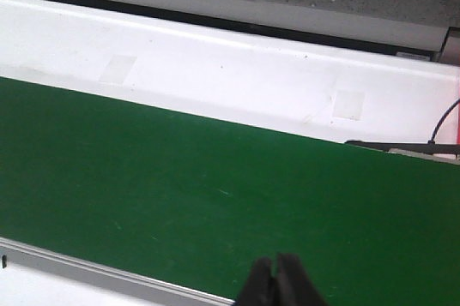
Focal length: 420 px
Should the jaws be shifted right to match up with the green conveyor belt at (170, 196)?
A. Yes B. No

B

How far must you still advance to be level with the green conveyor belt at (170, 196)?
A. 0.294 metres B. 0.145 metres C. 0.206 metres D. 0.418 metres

C

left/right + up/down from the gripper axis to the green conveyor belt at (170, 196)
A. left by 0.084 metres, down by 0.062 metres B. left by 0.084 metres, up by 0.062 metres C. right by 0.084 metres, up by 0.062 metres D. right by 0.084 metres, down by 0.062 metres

A

